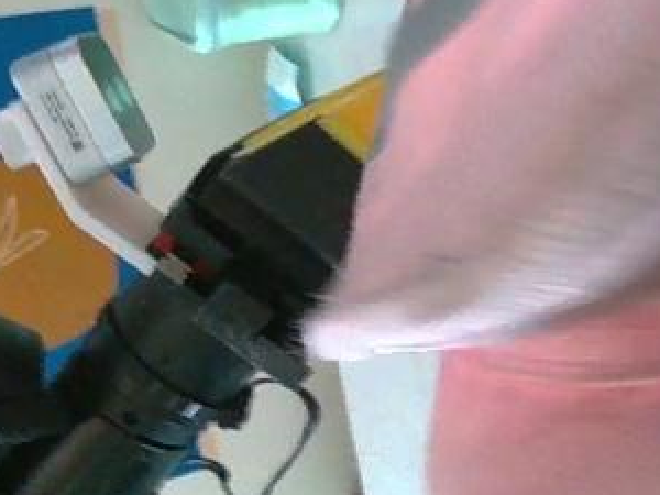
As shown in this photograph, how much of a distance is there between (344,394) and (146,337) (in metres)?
0.545

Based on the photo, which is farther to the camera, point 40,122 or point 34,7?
point 34,7

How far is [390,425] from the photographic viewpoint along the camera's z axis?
666 millimetres

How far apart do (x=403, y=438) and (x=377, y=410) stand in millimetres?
50

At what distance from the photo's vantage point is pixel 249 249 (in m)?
0.287

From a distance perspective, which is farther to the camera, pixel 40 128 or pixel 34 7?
pixel 34 7

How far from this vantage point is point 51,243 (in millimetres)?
751

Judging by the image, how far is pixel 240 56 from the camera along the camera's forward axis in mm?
777

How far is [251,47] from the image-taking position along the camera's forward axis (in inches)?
30.64

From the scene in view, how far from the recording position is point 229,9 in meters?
0.539

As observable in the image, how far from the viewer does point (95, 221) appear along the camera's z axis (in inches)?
11.51

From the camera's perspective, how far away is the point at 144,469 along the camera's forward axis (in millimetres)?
316

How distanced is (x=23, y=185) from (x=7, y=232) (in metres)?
0.040

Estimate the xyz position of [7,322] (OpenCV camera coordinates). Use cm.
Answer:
(-10.9, 2.6, 30.8)

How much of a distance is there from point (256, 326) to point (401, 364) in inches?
13.41

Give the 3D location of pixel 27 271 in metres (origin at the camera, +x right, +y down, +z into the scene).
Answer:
(-0.248, 0.021, 0.748)

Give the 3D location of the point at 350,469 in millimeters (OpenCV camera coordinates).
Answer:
(22, 224, 861)

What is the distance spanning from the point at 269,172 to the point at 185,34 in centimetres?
33.5

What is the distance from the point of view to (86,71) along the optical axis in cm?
28.9

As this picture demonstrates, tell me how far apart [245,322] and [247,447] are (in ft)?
1.869
